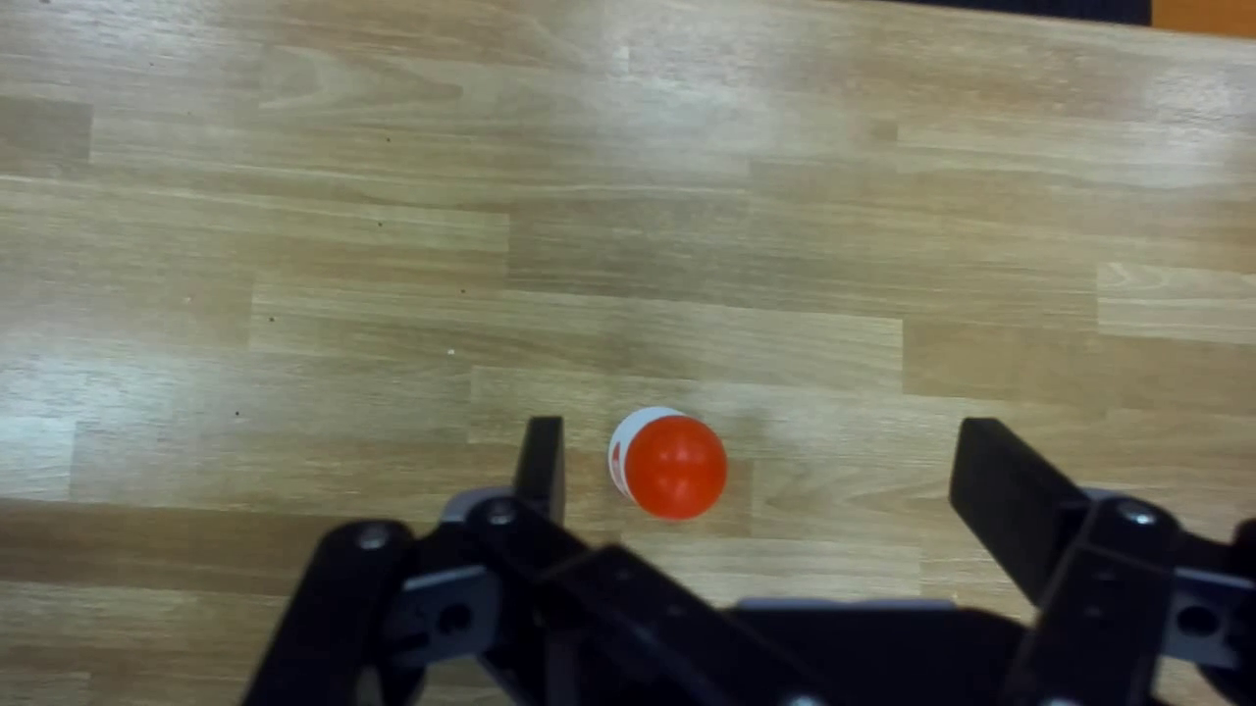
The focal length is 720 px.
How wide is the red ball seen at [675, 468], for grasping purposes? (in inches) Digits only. 1
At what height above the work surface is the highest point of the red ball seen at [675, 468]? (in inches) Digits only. 3
